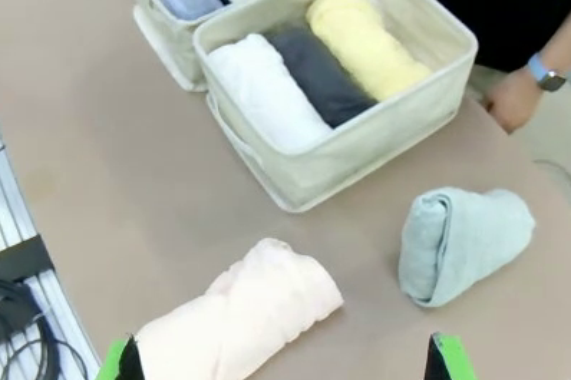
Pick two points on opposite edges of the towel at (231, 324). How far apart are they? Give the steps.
Real size: about 9.4 cm
Endpoints: (206, 291), (261, 365)
Apparent size = sqrt((261 - 206)^2 + (365 - 291)^2) = 92 px
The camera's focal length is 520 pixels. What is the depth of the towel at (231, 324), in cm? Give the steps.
Depth = focal length * real size / apparent size = 520 * 9.4 / 92 = 53.1 cm
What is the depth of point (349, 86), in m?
0.612
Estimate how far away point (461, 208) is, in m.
0.434
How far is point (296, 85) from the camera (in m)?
0.610
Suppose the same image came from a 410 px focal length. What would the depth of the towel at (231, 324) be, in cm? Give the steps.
Depth = focal length * real size / apparent size = 410 * 9.4 / 92 = 41.9 cm
